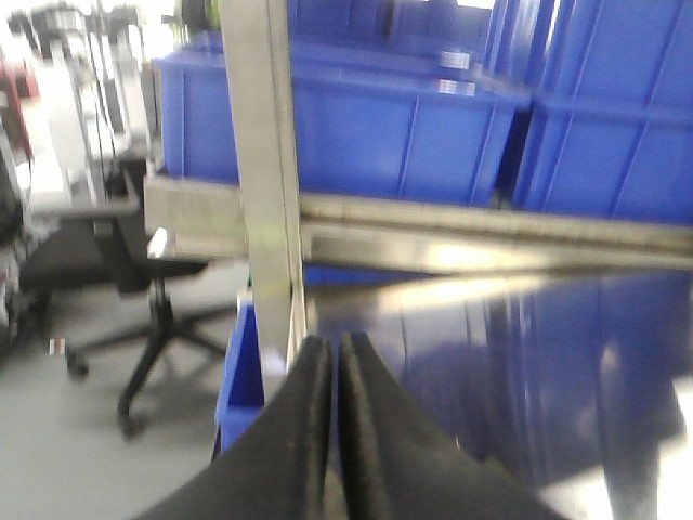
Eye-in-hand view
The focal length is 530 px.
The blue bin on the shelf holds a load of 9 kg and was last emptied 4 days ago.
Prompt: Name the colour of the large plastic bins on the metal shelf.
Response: Blue.

Prompt: Tell me the distance between the camera and the spot located at [120, 282].
Response: 1.31 metres.

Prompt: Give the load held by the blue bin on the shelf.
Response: 9 kg.

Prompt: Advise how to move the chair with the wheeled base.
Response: Roll it gently along the floor.

Prompt: How much distance separates the camera from the surface at [318, 425]?
Response: 0.08 metres.

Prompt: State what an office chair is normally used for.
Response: It is normally used for sitting on while working at a desk.

